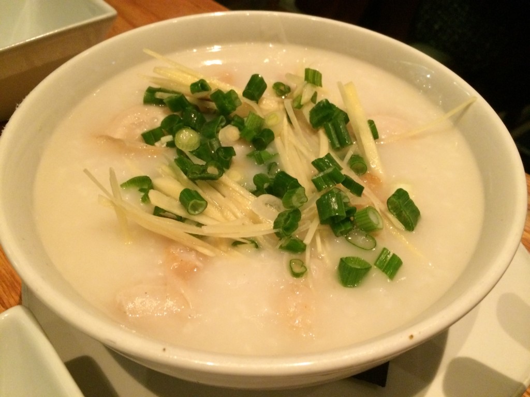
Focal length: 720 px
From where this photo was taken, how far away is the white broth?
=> 9.4 inches
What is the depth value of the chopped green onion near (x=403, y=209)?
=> 9.9 inches
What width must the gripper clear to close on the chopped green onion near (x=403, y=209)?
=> 0.3 inches
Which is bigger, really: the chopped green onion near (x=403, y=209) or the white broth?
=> The white broth
